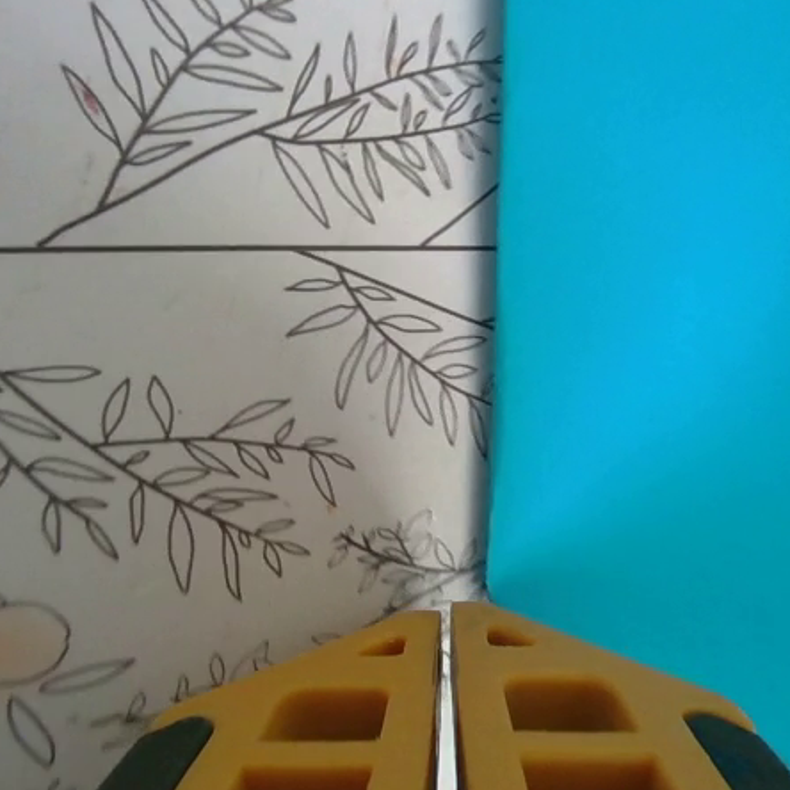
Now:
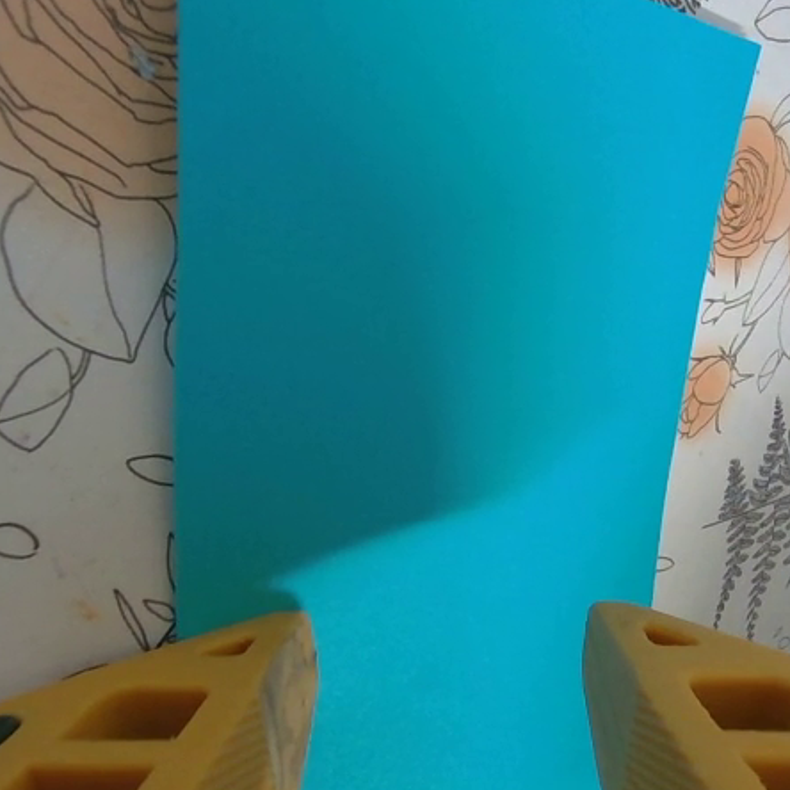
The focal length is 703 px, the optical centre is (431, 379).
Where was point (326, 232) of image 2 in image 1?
out of view
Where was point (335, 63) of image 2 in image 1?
out of view
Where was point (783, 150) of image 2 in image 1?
out of view
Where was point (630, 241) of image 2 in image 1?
out of view
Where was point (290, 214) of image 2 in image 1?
out of view
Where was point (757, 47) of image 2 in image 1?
out of view
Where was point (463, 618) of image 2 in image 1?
out of view
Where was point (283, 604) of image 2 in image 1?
moved
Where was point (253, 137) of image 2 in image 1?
out of view
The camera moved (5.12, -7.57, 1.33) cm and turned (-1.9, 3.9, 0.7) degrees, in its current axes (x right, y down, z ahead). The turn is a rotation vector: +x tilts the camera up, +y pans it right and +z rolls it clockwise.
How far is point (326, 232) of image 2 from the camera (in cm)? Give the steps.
Same point in image 1: out of view, so can't triangulate
Depth ≈ 7.9 cm
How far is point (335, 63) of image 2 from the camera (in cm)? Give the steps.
Same point in image 1: out of view, so can't triangulate
Depth ≈ 7.4 cm
